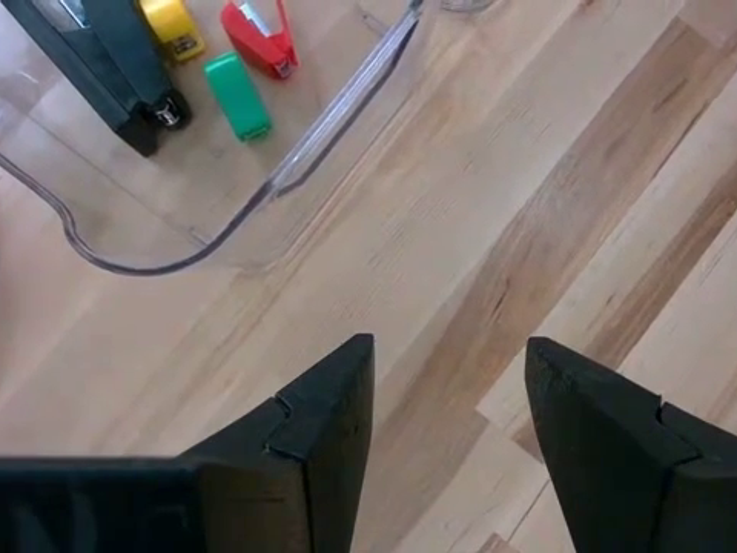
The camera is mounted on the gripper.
Is the black stapler at (108, 65) less than 10 centimetres out from the lens? (Y/N) Answer: N
Find the distance between the spot at (395, 510) and the camera. In cm, please. Answer: Around 24.2 centimetres
Calculate the distance from the black stapler at (108, 65) to the spot at (508, 56). In cm, please. Answer: Around 19.4 centimetres
Measure the spot at (489, 500) to the spot at (43, 432), straight line. In cm, please. Answer: Around 22.1 centimetres
what is distance of the spot at (508, 56) to the camera
In cm, please. Answer: Around 25.9 centimetres
how far the spot at (353, 186) from the spot at (231, 88)
In cm, please. Answer: Around 7.3 centimetres
Roughly how far is the spot at (418, 309) from the spot at (395, 510) in the actual scene, in cm? Answer: Around 9.9 centimetres
Distance of the spot at (353, 186) from the lens, in cm? Answer: Around 25.6 centimetres
